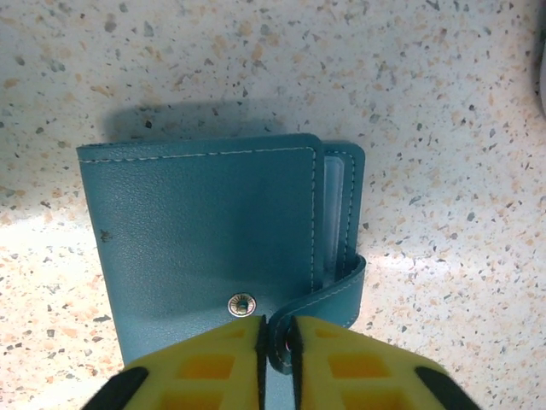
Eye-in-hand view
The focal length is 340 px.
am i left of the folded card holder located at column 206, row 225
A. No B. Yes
A. No
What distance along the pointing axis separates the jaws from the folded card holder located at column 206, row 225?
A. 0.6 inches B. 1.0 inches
A. 0.6 inches
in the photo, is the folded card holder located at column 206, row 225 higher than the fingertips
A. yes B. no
A. yes
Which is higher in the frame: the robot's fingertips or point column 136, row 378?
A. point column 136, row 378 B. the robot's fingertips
B. the robot's fingertips
